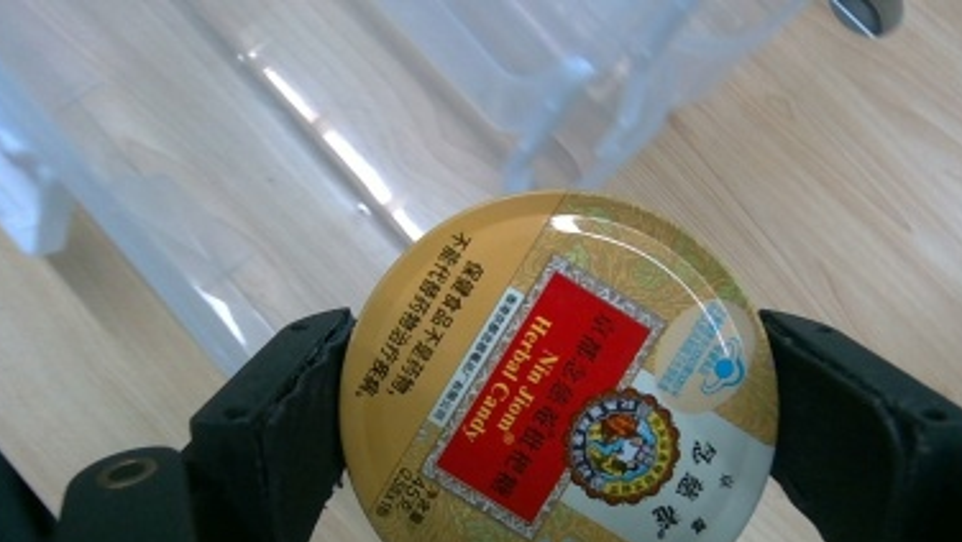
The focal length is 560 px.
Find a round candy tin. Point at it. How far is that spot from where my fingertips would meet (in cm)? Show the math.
Where the fingertips would meet: at (547, 338), depth ≈ 11.2 cm
Round candy tin: at (561, 415), depth ≈ 8.1 cm
Forward = object depth - fingertip depth = 8.1 - 11.2 = -3.1 cm
Right of the fingertips ≈ 0.0 cm
Down from the fingertips ≈ 0.9 cm
Distance = sqrt(forward^2 + right^2 + down^2) = sqrt((-3.1)^2 + 0.0^2 + 0.9^2) = 3.2 cm
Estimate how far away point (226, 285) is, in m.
0.269
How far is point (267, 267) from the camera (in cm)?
27.2
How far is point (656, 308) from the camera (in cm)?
8.1
